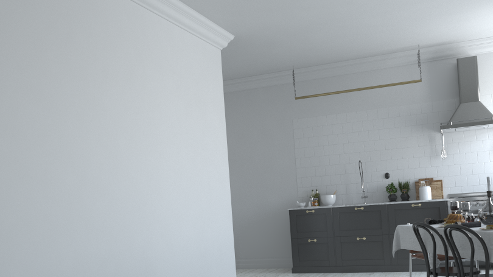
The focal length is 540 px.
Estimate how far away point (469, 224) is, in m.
4.641
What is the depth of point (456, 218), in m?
5.215
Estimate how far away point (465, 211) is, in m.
4.853
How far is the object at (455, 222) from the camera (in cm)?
527.1
